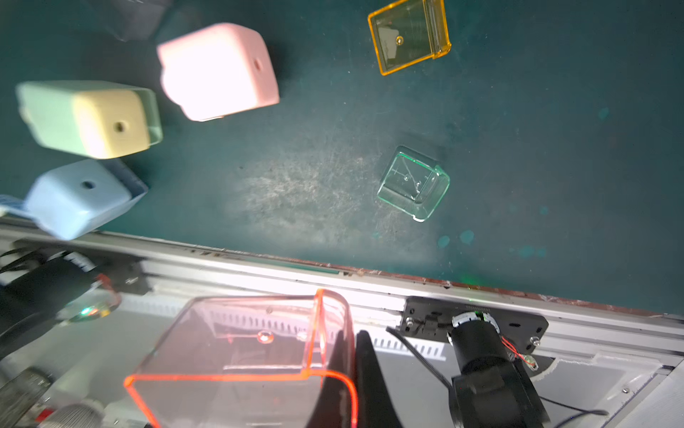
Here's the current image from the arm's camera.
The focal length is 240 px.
Query: Guess how far the surface at 551,16 is from the lens.
Result: Somewhere near 20.4 centimeters.
Query: hey which is further back, the surface at 213,67 or the surface at 410,247
Result: It would be the surface at 410,247.
Query: From where the camera is, is the surface at 171,242 the more distant one compared to the surface at 617,159? Write 1 for yes and 0 for no.
Result: 1
Query: Please determine how far apart the surface at 213,67 and the surface at 171,242 are.
Result: Roughly 27.7 centimeters in a straight line.
Query: What's the depth to the surface at 445,363?
Result: Around 30.8 centimeters.
Query: What distance is the surface at 549,262 from the camera at?
Result: About 29.4 centimeters from the camera.
